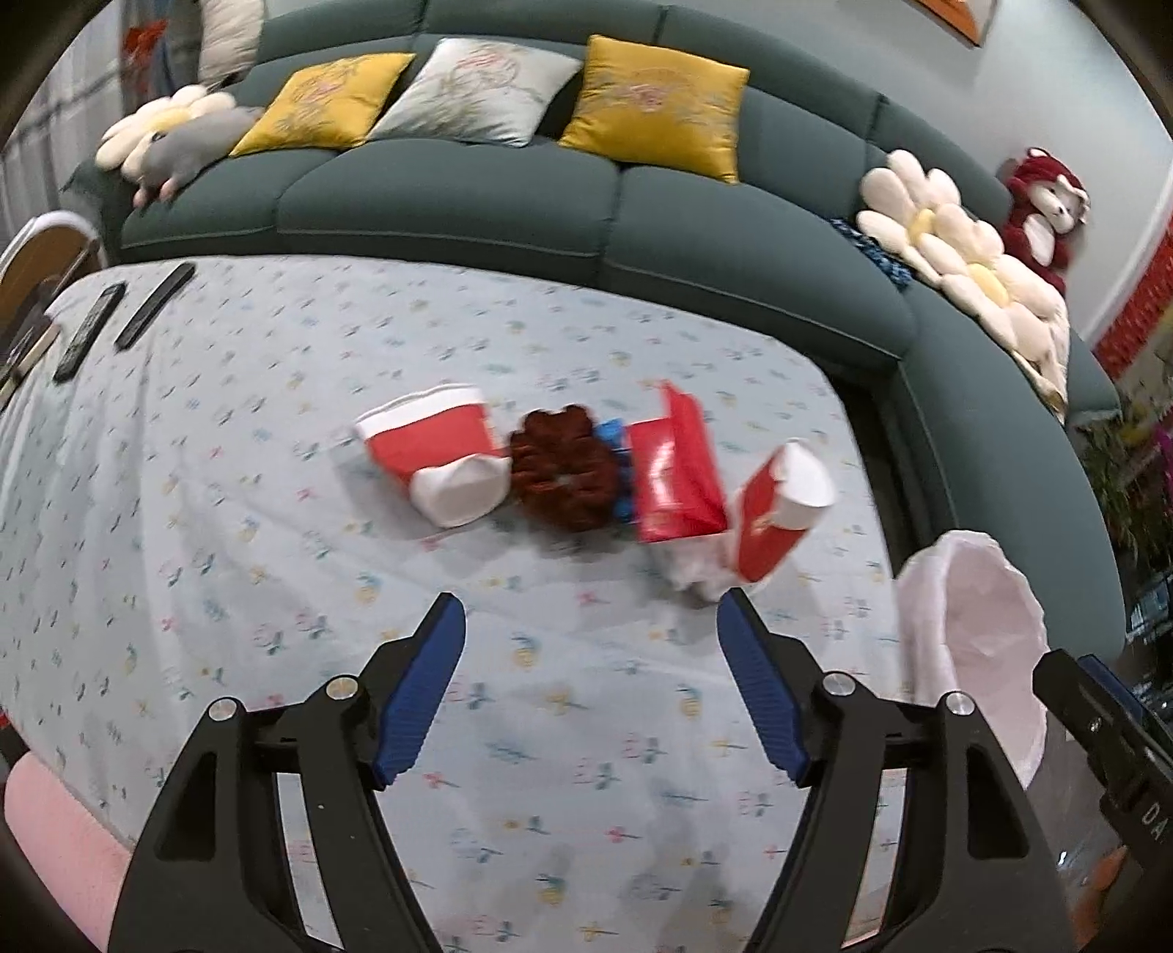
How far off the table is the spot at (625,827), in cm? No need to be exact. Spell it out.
zero centimetres
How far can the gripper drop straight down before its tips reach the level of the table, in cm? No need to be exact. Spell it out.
twelve centimetres
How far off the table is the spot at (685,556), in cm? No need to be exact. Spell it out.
three centimetres
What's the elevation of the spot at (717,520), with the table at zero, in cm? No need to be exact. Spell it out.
five centimetres
